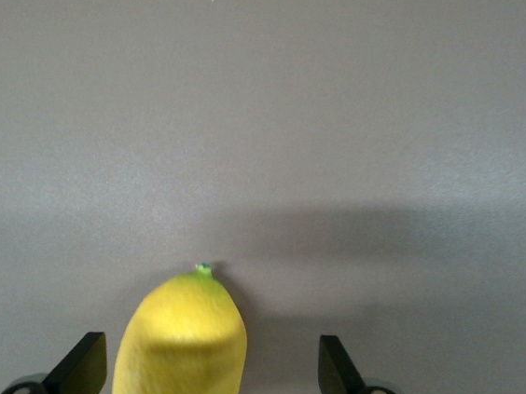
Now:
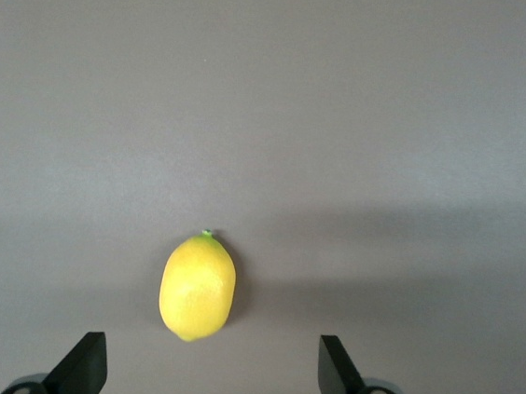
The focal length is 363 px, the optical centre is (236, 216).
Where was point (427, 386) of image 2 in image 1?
out of view
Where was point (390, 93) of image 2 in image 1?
[506, 55]
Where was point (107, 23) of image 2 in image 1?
out of view
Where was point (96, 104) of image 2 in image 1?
[40, 66]
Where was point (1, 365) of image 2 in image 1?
out of view
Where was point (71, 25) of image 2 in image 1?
out of view
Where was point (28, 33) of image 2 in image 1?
out of view
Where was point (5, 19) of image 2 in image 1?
out of view
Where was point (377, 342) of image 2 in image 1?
out of view
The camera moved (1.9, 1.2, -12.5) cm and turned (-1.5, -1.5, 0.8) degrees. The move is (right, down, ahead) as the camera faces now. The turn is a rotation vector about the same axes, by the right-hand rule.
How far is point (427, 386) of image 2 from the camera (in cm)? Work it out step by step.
In image 1: out of view, so can't triangulate
Depth by eye ≈ 32.8 cm
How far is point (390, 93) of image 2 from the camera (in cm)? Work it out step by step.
In image 1: (506, 55)
Lens distortion: small
Without the rotation = (506, 55) rotated by (1.5, 1.5, -0.8) degrees = (522, 36)
Disparity in x = 522 - 390 = 132 px
Pixels from centre = 522 - 236 = 286 px
Depth = (focal length × move right - pixels from centre × move ahead) / disparity = (363 × 1.9 - 286 × (-12.5)) / 132 = (689.7 - (-3575)) / 132 = 4264.7 / 132 = 32.3 cm
